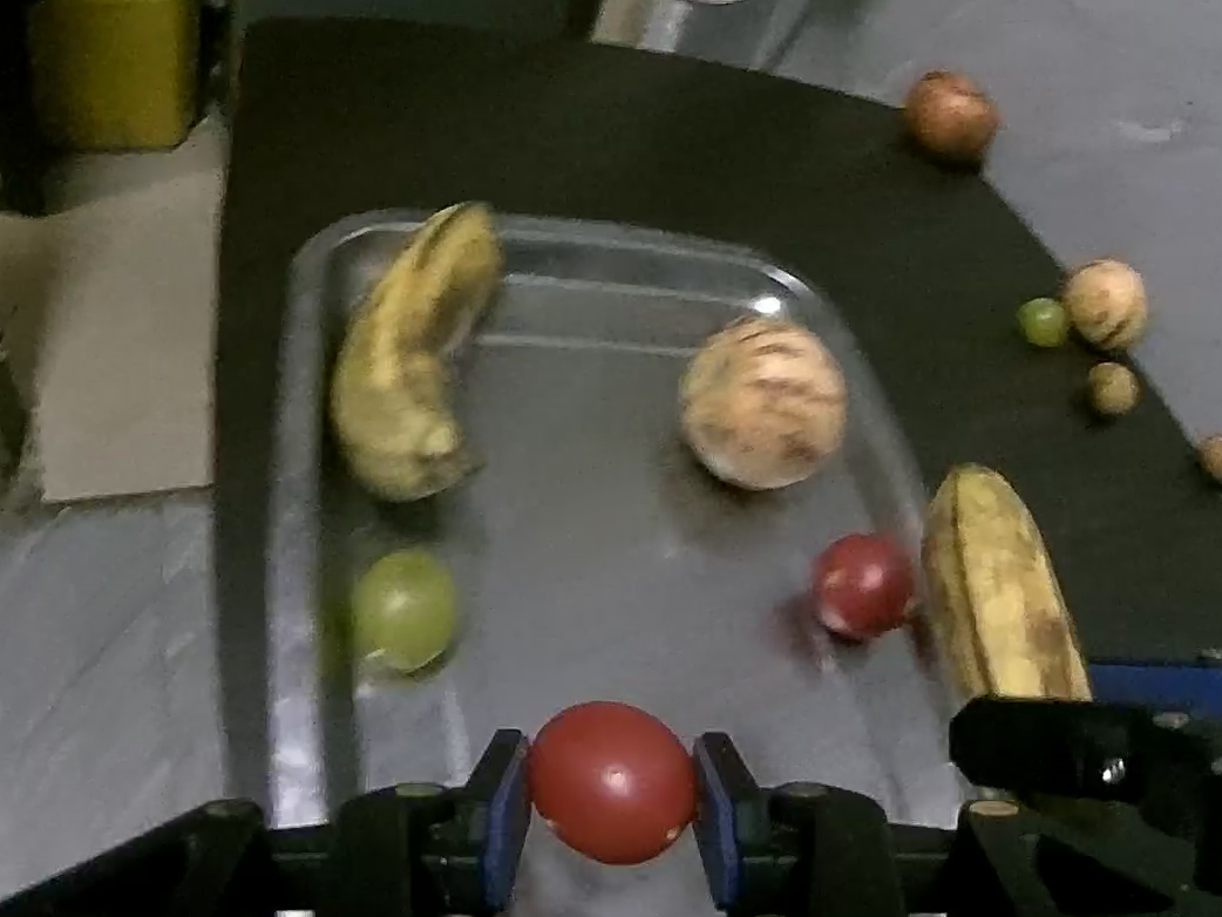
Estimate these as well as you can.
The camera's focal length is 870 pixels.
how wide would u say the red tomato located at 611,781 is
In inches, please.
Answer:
Probably around 1.1 inches.
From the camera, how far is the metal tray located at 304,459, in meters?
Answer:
0.221 meters from the camera.
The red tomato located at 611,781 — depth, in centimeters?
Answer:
That's 14.0 centimeters.
